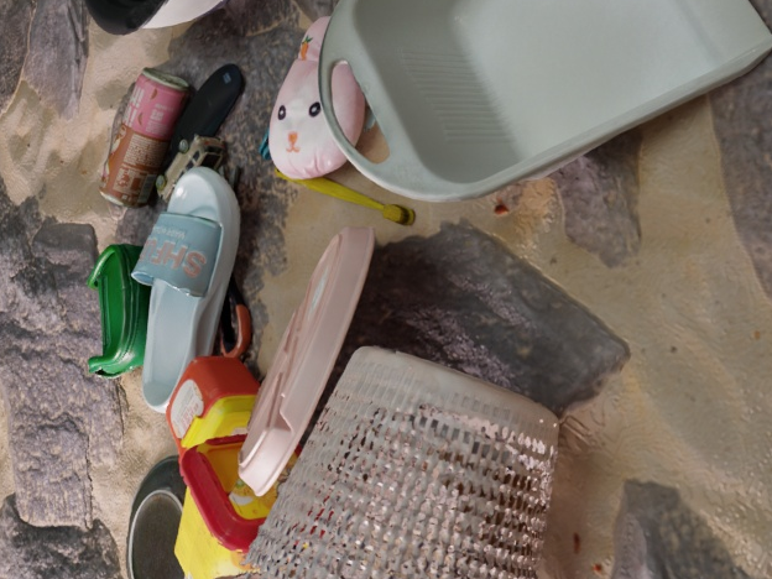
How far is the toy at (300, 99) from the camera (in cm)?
102.7
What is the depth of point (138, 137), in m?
1.209
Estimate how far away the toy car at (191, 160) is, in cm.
117.3
